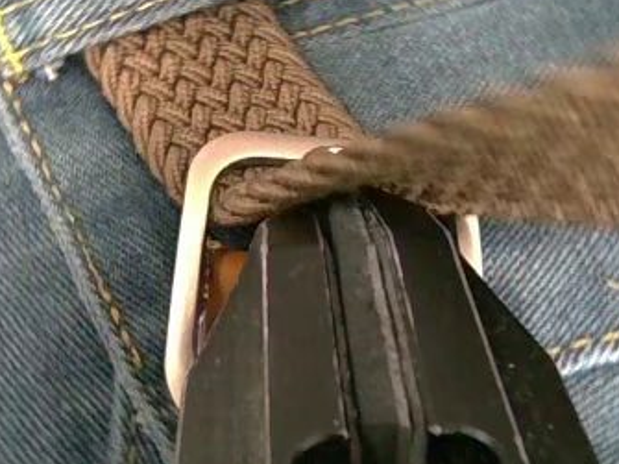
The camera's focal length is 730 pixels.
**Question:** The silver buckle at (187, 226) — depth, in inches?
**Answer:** About 3.6 inches

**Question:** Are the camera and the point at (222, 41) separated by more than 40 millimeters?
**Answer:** Yes

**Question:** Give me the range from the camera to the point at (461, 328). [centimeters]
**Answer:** About 6.5 centimeters

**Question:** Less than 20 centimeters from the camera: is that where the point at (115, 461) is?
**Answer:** Yes

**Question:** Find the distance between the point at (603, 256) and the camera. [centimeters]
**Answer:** About 11.0 centimeters

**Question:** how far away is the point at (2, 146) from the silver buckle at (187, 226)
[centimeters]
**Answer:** About 4.0 centimeters

